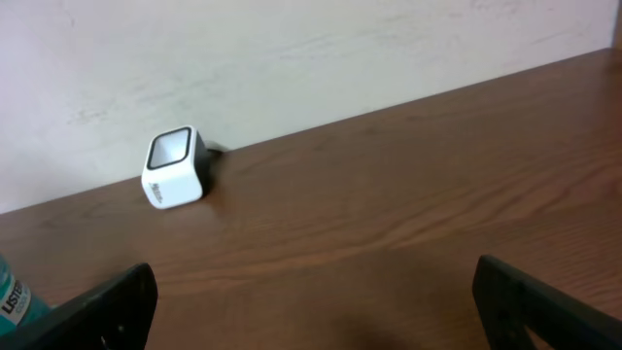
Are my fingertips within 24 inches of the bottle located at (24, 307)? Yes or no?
yes

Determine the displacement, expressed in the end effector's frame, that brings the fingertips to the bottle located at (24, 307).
left 9.9 inches; down 6.0 inches; forward 5.1 inches

